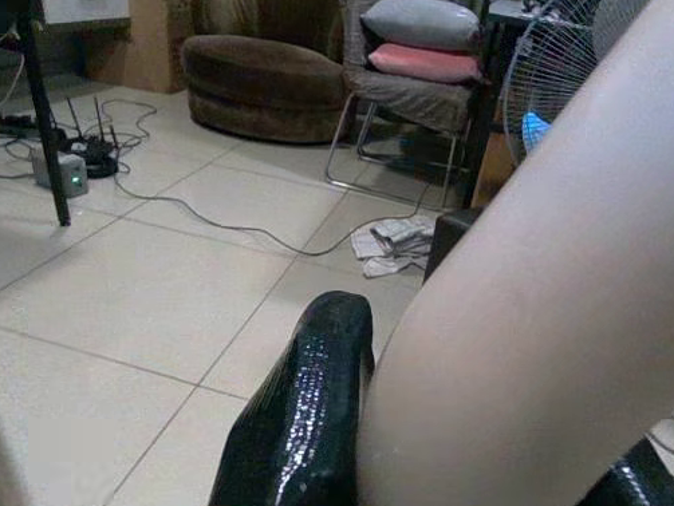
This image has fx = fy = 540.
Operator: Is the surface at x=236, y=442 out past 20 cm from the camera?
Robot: no
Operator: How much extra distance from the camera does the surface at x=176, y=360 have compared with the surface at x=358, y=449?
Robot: roughly 95.7 cm
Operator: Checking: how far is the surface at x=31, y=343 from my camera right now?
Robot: roughly 102.8 cm
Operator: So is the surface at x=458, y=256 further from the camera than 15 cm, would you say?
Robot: no
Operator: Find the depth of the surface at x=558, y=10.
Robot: roughly 82.0 cm
